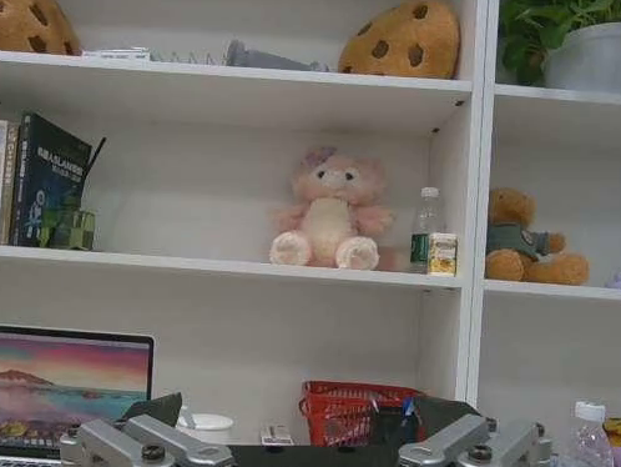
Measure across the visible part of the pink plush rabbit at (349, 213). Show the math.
True span: about 18.8 cm
Endpoints: (300, 204), (392, 221)
Span in pixels = sqrt((392 - 300)^2 + (221 - 204)^2) = 94 px
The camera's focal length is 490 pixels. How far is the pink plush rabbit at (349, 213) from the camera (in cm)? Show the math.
Distance = focal length * true span / span in pixels = 490 * 18.8 / 94 = 98.0 cm
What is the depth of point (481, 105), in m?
0.86
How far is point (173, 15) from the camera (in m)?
1.10
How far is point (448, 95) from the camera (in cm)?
88.2
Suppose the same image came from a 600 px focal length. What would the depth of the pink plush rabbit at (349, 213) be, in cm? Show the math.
Distance = focal length * true span / span in pixels = 600 * 18.8 / 94 = 120.0 cm
